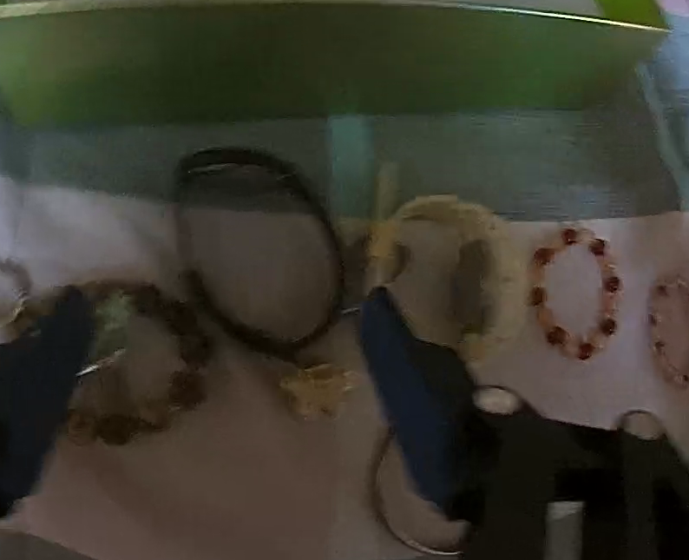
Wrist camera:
Locate an empty green box and estimate the distance from the camera (inches).
=> <308, 59>, 6 in
Length of the straight line joining pixel <315, 168> and pixel <345, 534>? (Unit: inches) No need to be exact. Leave out the unit.
=> 5
Q: distance between pixel <248, 359> and pixel <678, 220>? (Unit: inches) No need to be exact. Leave out the unit.
=> 10
